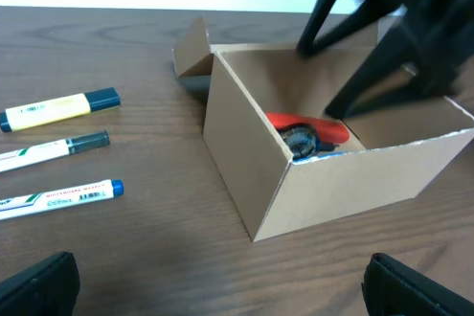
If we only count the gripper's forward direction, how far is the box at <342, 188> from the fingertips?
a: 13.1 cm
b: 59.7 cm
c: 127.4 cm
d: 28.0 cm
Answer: a
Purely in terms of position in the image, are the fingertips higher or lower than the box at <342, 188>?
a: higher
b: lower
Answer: b
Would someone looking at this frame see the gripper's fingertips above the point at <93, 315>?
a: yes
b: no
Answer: a
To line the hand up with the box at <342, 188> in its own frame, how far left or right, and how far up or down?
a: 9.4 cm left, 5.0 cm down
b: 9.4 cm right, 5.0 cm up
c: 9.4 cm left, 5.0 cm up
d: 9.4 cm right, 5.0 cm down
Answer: d
